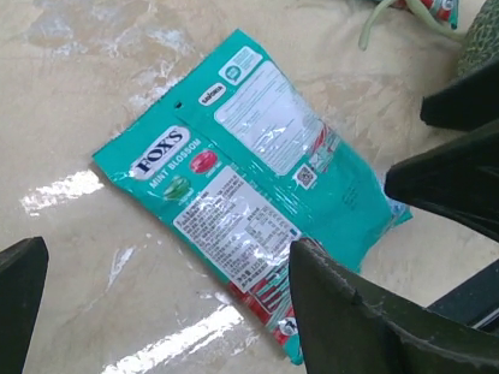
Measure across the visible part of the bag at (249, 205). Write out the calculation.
Real size ≈ 11.5 cm
Endpoints: (200, 255), (327, 128)
Size in the image = √((327 - 200)² + (255 - 128)²) = 180 px
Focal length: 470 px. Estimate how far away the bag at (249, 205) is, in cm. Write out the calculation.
Distance = focal length × real size / size in the image = 470 × 11.5 / 180 = 30.0 cm
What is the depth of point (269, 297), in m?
0.27
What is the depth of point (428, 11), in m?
0.35
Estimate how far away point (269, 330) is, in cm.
27.5
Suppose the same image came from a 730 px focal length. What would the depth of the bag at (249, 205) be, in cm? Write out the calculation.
Distance = focal length × real size / size in the image = 730 × 11.5 / 180 = 46.6 cm
